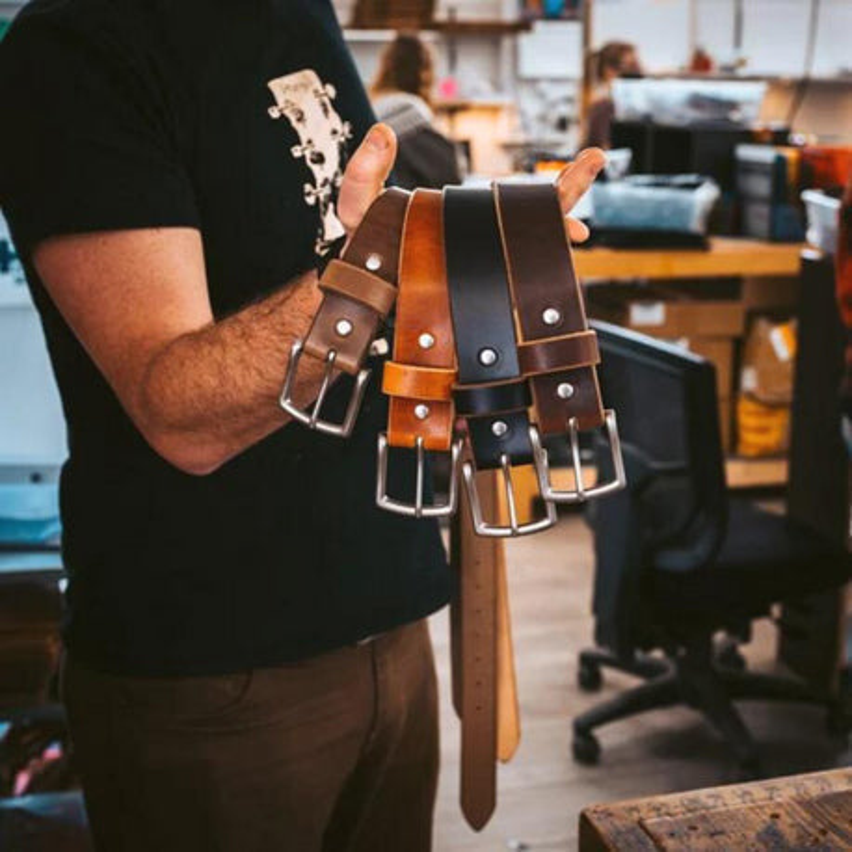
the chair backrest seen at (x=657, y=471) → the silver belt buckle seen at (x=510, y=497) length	1.6 metres
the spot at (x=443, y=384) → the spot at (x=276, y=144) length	0.4 metres
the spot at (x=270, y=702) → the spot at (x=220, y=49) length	0.5 metres
